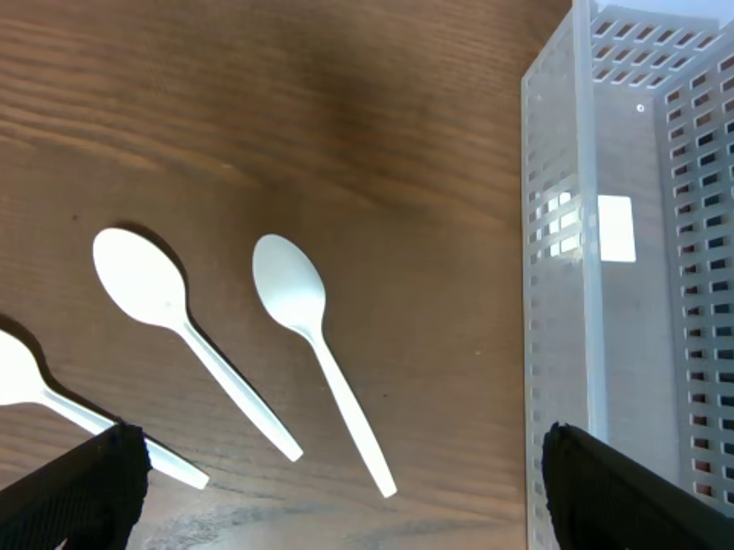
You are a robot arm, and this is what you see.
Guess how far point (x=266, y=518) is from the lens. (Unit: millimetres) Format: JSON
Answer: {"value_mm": 277}
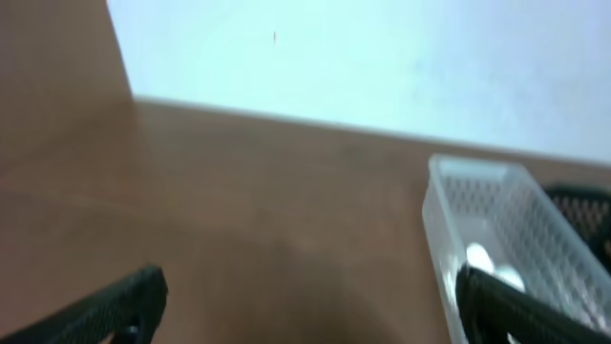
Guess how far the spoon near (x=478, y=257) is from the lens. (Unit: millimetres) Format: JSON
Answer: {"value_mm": 372}
